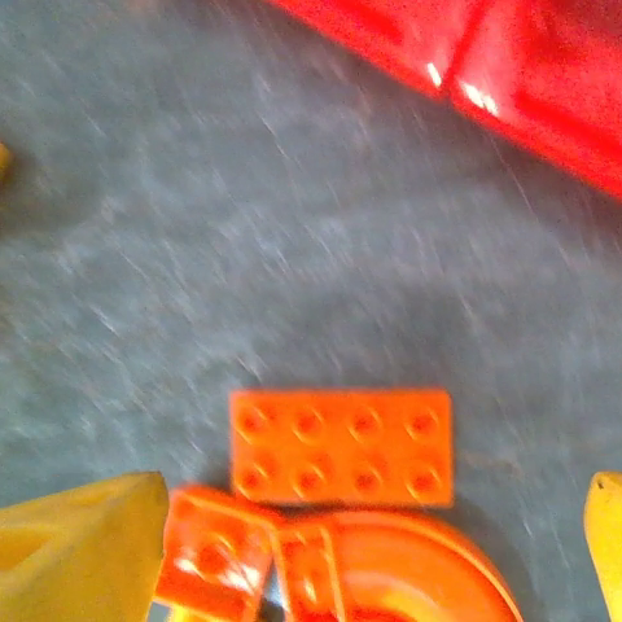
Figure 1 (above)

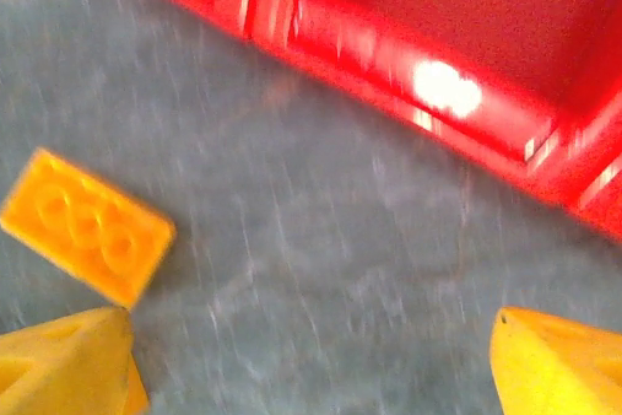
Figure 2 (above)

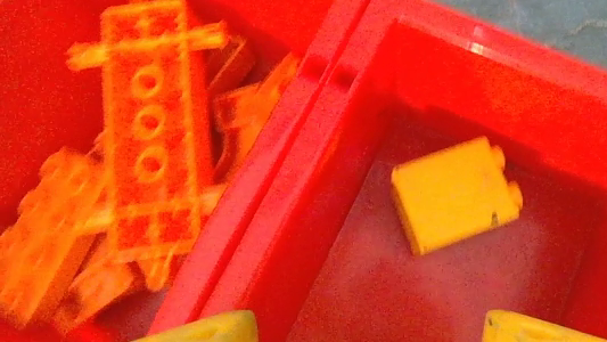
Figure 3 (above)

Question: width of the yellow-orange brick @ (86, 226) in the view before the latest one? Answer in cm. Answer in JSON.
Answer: {"result_cm": 3.5}

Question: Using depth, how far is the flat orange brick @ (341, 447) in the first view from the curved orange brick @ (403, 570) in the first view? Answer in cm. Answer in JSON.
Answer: {"result_cm": 3.7}

